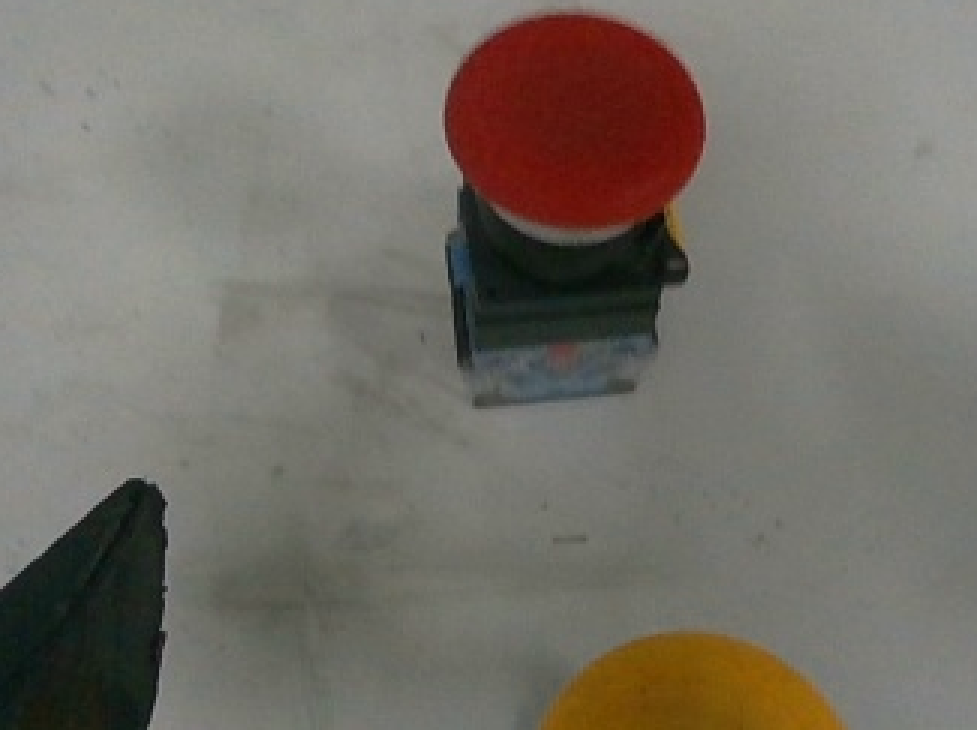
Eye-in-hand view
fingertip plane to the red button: 3.2 in.
